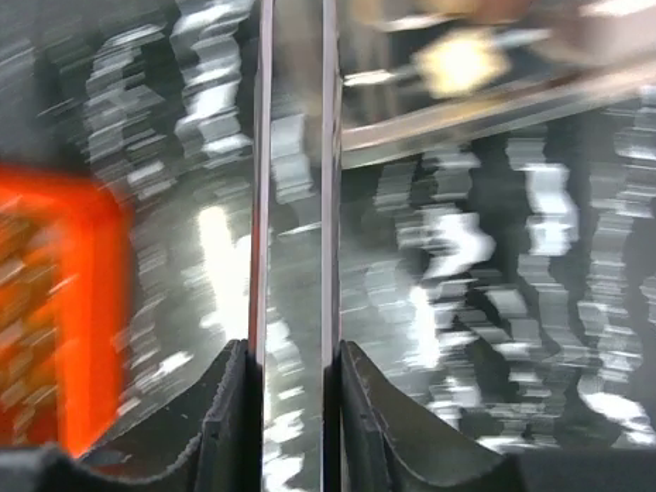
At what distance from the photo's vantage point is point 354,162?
32.1cm

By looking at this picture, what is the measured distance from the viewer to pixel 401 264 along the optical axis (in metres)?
0.337

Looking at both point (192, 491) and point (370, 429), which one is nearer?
point (192, 491)

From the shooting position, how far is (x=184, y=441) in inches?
3.04

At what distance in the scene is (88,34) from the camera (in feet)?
1.096

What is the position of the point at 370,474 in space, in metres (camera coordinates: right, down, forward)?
(0.005, 0.030, 0.070)

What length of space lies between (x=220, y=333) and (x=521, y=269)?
0.637 ft

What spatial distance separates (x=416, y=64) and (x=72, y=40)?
208 mm

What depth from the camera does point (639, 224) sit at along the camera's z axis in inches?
12.21

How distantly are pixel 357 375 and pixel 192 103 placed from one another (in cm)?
26.5

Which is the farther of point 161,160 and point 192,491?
point 161,160

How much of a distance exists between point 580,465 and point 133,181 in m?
0.352

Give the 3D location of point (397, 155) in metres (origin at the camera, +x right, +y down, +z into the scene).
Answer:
(0.038, -0.050, 0.313)

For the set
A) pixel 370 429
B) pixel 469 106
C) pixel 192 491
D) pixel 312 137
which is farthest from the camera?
pixel 312 137

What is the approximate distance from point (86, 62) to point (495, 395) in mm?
328

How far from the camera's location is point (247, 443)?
112mm

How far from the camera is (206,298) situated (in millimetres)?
363

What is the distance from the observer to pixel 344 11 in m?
0.308

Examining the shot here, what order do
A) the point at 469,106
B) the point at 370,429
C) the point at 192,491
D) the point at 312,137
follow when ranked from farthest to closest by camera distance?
the point at 312,137
the point at 469,106
the point at 370,429
the point at 192,491

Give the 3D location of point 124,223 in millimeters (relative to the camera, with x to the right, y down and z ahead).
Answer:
(-132, -15, 353)

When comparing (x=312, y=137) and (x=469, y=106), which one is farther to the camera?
(x=312, y=137)

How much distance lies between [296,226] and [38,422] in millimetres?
232

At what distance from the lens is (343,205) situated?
33.4 cm
